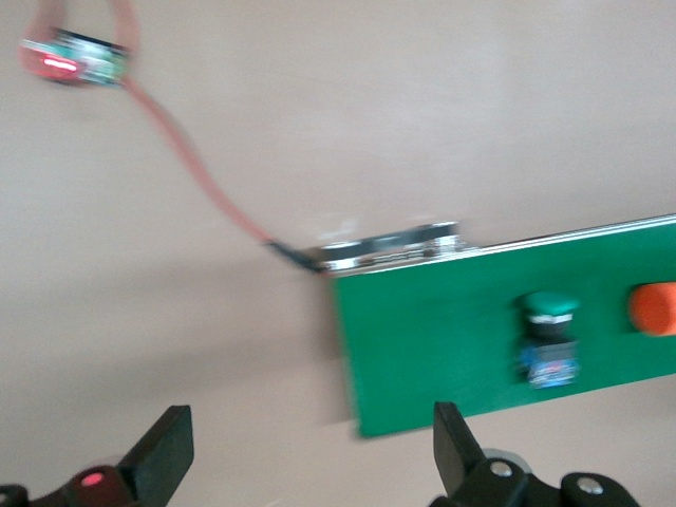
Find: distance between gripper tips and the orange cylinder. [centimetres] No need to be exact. 34 cm
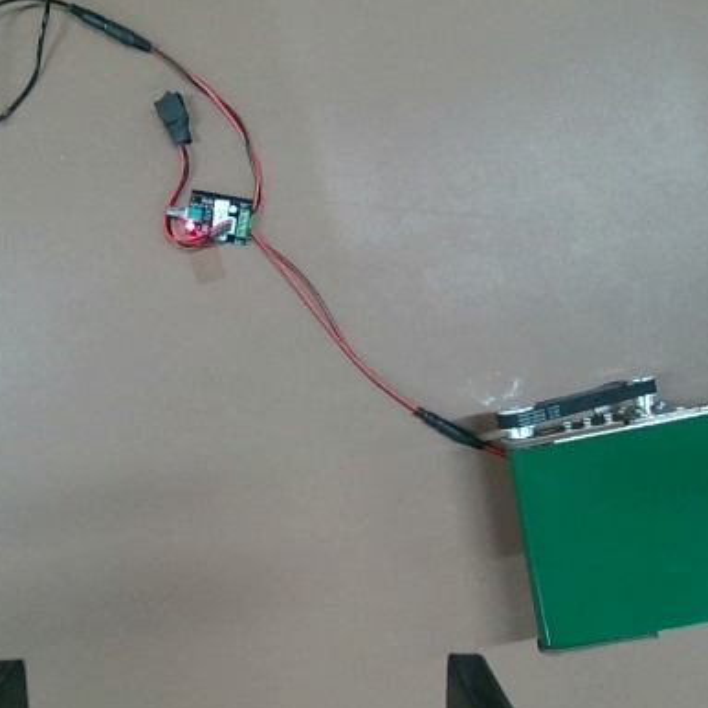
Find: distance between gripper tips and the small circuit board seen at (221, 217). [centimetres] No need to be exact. 43 cm
